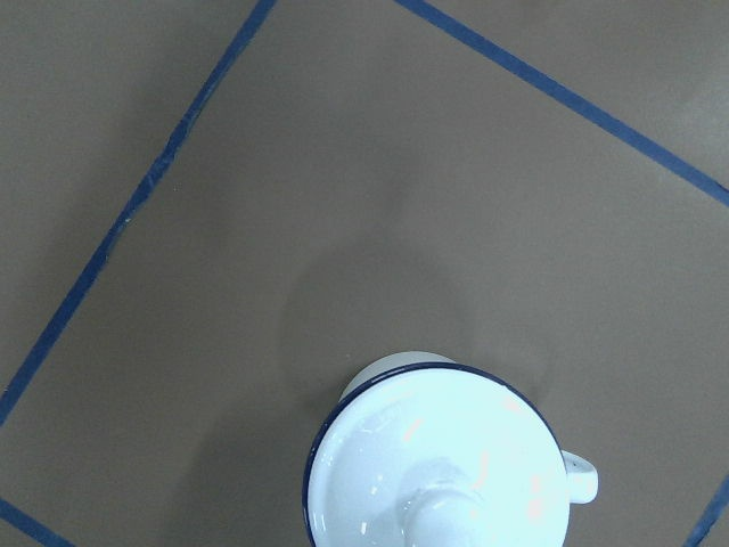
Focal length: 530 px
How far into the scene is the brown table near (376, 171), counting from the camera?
32.3 cm.
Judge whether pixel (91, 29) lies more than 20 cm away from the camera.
Yep.
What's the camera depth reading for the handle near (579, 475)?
25.7 cm.
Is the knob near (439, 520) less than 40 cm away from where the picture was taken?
Yep.
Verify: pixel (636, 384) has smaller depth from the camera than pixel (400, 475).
Nope.
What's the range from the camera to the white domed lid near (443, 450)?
21.2 cm.
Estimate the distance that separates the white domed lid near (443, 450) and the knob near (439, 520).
2.7 cm.
